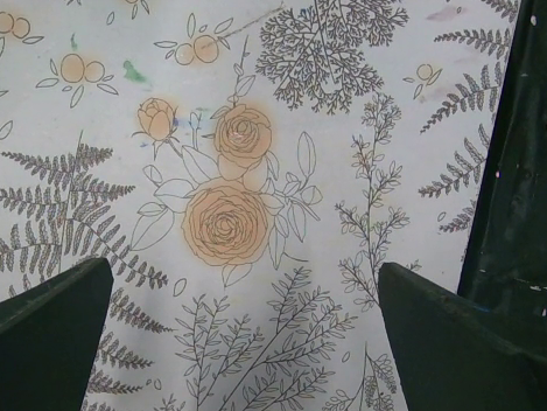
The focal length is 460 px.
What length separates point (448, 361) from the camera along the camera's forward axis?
0.100 meters

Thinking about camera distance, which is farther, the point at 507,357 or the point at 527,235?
the point at 527,235

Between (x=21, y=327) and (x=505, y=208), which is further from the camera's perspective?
(x=505, y=208)

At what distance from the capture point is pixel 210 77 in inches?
8.21

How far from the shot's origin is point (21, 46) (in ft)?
0.656

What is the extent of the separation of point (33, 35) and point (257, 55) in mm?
101

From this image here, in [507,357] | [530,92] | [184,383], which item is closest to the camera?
[507,357]

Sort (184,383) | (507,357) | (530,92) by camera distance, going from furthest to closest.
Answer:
1. (530,92)
2. (184,383)
3. (507,357)

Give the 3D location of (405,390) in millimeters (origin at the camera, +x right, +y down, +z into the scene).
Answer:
(37, 51, 128)

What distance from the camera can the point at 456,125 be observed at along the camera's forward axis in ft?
0.723

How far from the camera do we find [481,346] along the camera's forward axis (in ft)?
0.283

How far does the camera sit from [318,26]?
21.4 cm

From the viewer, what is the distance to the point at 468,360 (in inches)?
3.58

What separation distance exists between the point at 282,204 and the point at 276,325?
0.183ft

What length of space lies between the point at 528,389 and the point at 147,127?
177 mm

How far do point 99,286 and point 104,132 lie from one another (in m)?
0.091

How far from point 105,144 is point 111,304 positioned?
0.073 m

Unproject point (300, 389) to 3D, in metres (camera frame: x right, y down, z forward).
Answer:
(0.012, 0.086, 0.213)

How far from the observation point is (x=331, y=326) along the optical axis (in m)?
0.214

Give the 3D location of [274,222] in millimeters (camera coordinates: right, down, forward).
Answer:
(0, 8, 211)

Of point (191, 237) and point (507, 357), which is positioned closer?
point (507, 357)

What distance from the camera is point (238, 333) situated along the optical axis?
210 millimetres

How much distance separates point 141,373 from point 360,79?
16.9 centimetres
